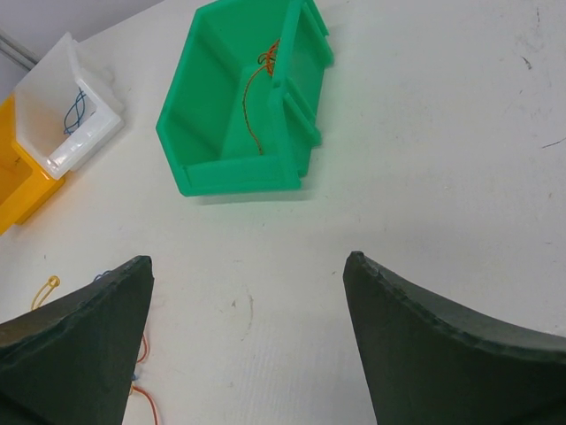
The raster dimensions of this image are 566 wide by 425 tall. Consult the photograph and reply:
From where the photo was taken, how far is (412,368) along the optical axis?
0.299ft

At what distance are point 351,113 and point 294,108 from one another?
7.4 centimetres

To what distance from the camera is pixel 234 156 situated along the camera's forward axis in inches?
14.83

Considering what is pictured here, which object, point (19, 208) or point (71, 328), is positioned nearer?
point (71, 328)

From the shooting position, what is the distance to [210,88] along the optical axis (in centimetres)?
37.2

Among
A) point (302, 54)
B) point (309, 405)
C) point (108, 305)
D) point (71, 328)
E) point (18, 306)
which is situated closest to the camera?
point (71, 328)

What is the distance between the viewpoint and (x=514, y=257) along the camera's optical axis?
0.777 feet

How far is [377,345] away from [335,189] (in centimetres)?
20.5

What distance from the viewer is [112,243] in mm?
411

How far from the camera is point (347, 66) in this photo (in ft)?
1.181

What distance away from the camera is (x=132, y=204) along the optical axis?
423 millimetres

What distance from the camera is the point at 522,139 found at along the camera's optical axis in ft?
0.865

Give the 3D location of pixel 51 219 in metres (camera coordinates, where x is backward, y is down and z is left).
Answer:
(-0.492, 0.009, 0.314)

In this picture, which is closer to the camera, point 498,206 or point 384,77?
point 498,206

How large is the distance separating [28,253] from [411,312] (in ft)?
1.776

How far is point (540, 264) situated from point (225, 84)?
0.310 metres

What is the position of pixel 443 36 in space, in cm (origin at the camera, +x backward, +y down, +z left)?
(-32.5, -14.5, -13.1)

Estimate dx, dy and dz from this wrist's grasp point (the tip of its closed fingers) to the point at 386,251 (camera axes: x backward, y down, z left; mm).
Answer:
(-123, 8, -85)

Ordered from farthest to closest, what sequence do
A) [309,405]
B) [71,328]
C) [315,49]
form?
[315,49], [309,405], [71,328]

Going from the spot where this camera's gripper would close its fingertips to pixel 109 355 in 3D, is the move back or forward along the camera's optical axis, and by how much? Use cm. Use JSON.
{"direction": "back", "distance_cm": 4.9}

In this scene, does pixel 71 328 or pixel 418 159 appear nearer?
pixel 71 328

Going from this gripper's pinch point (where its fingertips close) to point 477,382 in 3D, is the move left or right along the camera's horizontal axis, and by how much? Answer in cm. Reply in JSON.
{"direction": "right", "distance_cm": 4.6}

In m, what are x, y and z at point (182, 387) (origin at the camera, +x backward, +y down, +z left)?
(-0.299, 0.140, 0.081)

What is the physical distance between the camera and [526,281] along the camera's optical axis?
0.752 ft

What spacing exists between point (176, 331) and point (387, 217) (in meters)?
0.200

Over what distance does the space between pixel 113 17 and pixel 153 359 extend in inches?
24.07

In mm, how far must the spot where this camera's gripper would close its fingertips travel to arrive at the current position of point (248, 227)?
187
